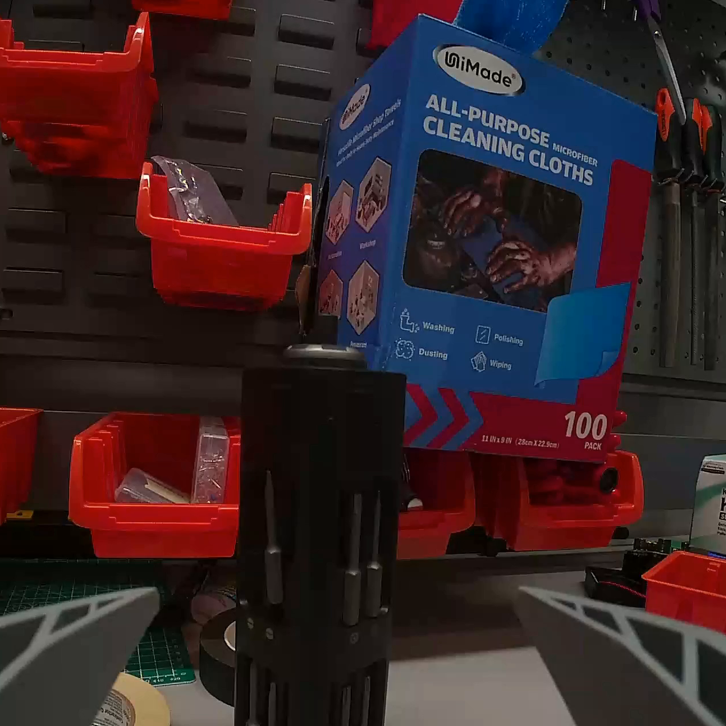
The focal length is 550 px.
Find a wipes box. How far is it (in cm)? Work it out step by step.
Location: (486, 177)
Edge pixels: (450, 448), (503, 46)
Apparent span = sqrt((503 - 450)**2 + (448 - 46)**2) = 405 px
Real span ~ 23.3 cm
Depth = focal length * real span / apparent span = 550 * 23.3 / 405 = 31.6 cm
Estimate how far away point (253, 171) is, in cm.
47.5
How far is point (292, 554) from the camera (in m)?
0.204
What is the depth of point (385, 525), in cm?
21.9
